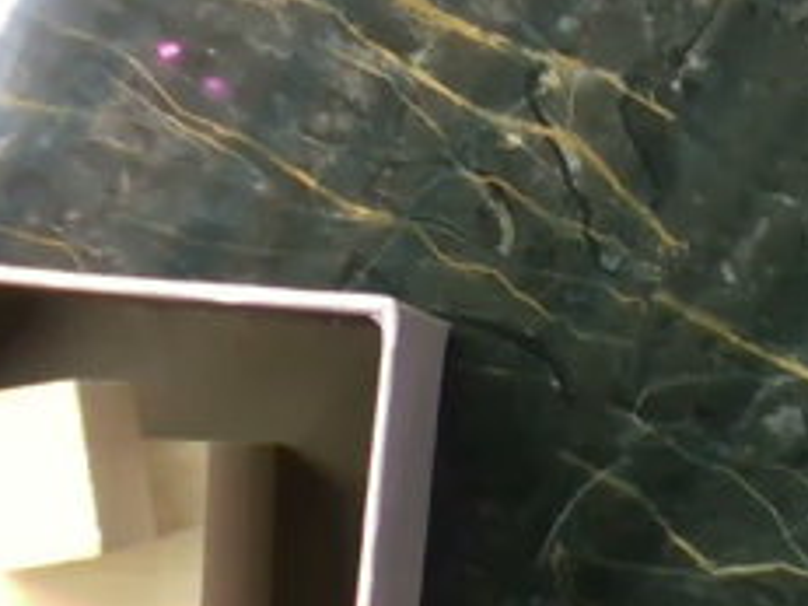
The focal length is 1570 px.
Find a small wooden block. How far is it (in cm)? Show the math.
Position in the image: (26, 492)
Edges: (8, 389), (35, 566)
Span in pixels = sqrt((35 - 8)**2 + (566 - 389)**2) = 179 px
Actual span ~ 3.0 cm
Depth = focal length * actual span / span in pixels = 1570 * 3.0 / 179 = 26.3 cm
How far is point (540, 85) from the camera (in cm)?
35.0
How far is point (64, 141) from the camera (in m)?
0.352
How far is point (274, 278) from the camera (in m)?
0.351
